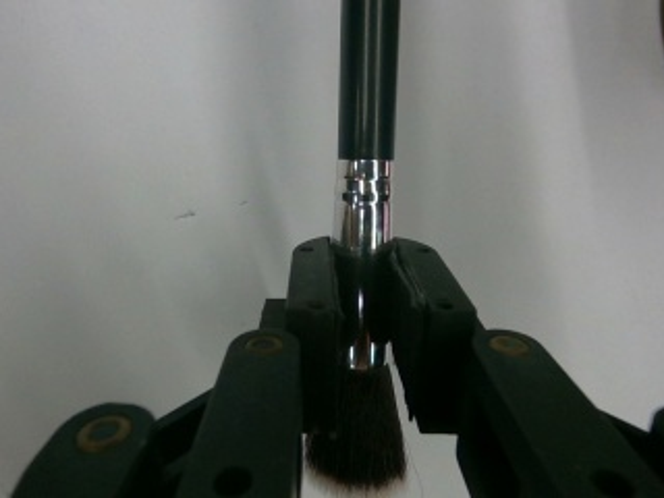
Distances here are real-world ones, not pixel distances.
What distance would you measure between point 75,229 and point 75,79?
1.77 inches

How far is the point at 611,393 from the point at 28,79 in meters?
0.245

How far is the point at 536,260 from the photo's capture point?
171 mm

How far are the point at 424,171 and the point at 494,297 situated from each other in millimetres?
57

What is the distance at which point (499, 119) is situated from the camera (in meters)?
0.154

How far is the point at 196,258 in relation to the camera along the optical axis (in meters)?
0.149

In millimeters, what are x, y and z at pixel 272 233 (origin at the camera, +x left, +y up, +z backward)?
(20, 5, -152)

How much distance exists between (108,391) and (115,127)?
91 mm

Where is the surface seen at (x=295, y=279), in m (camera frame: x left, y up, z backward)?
(0.007, -0.006, -0.083)

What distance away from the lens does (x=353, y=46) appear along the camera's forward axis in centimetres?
8.6

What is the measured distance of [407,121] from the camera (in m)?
0.149

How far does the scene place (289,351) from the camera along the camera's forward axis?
6.8 cm

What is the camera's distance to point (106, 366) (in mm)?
154

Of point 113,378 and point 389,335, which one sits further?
point 113,378

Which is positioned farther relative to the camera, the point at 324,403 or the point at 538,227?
the point at 538,227

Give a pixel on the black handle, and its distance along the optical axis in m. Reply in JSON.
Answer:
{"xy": [368, 71], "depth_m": 0.086}

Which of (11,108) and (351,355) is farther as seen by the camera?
(11,108)

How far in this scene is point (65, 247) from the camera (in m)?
0.141
